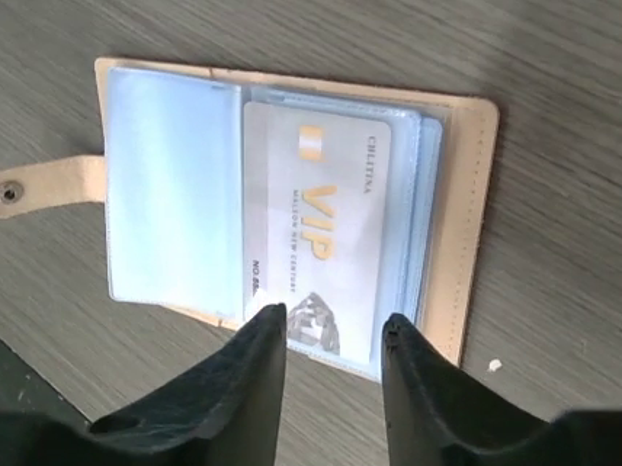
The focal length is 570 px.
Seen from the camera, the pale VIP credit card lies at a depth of nineteen centimetres.
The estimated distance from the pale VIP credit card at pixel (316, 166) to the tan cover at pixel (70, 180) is twelve centimetres.
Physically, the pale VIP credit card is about eight centimetres in length.
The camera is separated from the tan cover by twenty-four centimetres.
